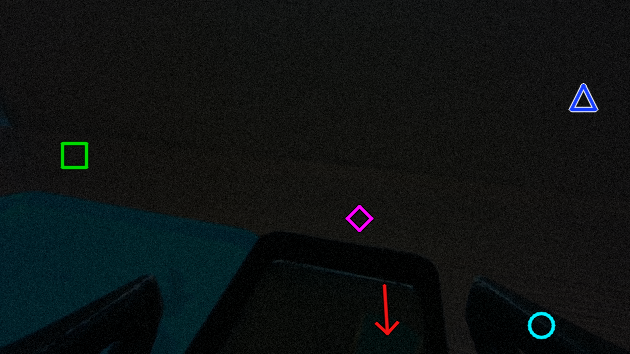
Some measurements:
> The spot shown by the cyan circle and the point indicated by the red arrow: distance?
8.4 inches
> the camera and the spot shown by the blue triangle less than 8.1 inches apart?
no
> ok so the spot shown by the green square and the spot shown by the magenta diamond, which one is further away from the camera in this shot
the spot shown by the green square
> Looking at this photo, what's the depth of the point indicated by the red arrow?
10.1 inches
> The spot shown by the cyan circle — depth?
2.6 inches
